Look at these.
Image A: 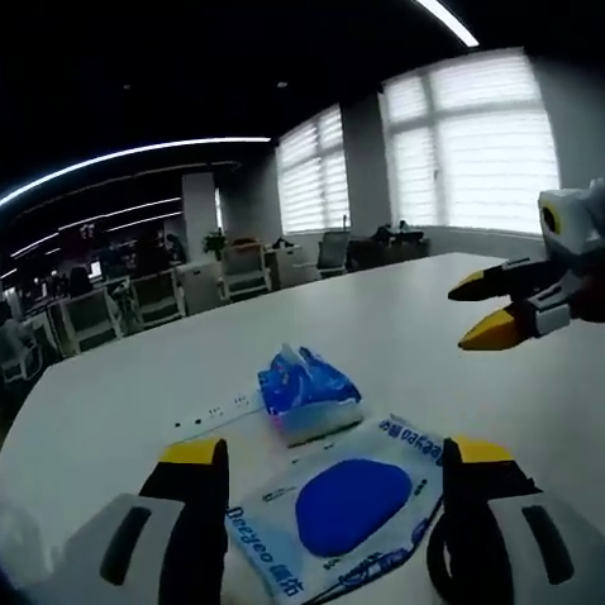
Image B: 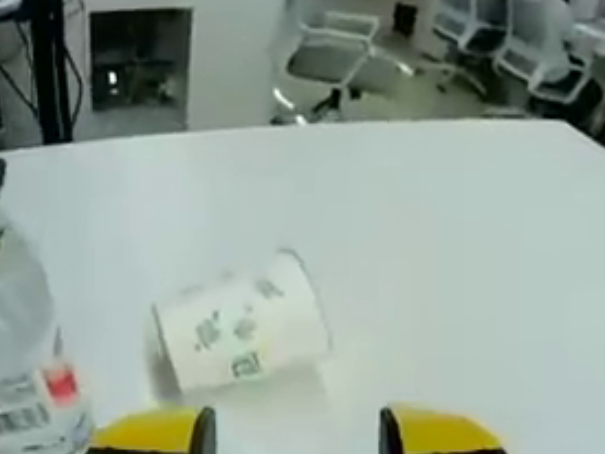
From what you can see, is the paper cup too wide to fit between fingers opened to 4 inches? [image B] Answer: no
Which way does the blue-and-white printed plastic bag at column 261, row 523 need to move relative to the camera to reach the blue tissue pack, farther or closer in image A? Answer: farther
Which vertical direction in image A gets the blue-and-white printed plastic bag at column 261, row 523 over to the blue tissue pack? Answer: up
